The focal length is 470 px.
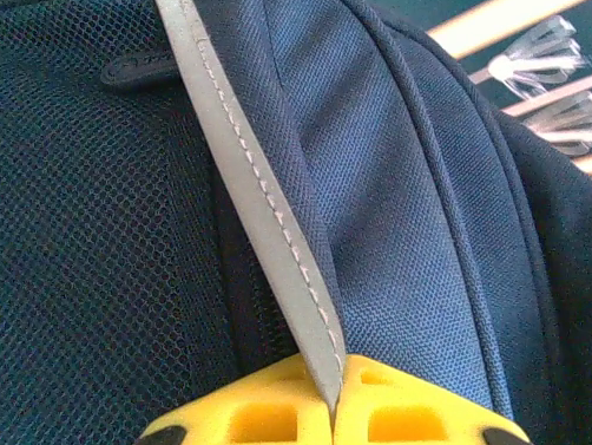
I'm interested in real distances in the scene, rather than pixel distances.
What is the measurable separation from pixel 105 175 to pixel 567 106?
1.935 feet

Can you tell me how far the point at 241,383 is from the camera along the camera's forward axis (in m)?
0.08

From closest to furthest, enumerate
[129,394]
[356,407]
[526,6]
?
[356,407] → [129,394] → [526,6]

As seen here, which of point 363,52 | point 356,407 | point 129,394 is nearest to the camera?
point 356,407

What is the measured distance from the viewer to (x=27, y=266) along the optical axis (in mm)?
93

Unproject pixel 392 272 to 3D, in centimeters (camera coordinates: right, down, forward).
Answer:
(2.1, 1.1, 10.1)

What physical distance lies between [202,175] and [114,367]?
0.04m

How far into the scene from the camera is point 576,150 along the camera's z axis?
2.047ft

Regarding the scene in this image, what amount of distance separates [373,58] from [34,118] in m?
0.08

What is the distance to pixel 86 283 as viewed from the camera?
0.307ft

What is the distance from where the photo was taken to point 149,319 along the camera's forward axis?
93 millimetres

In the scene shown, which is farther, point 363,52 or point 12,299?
point 363,52

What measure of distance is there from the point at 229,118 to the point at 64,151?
0.133 ft

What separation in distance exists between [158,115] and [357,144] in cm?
4.6

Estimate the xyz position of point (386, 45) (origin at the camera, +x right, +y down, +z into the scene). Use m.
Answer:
(0.024, -0.047, 0.122)

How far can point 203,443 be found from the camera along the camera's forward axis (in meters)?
0.06

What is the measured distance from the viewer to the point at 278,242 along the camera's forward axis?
0.246ft

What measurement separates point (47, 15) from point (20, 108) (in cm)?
2.1

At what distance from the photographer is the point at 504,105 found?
1.774 feet

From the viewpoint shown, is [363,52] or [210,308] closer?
[210,308]

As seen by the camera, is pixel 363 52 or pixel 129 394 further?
pixel 363 52

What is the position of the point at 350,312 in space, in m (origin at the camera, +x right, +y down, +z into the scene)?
(0.011, 0.018, 0.095)

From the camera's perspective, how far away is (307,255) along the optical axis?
3.01 inches
